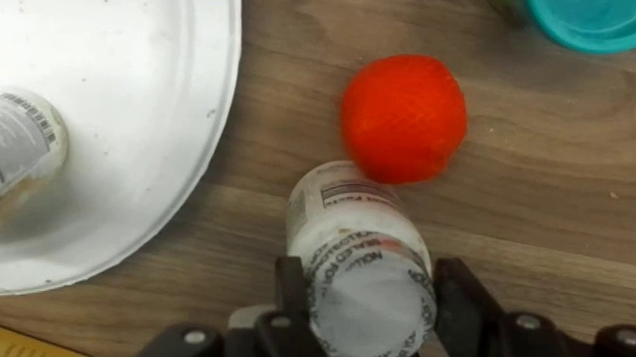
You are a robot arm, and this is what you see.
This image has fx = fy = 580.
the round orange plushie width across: 1.7 inches.
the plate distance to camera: 8.4 inches.
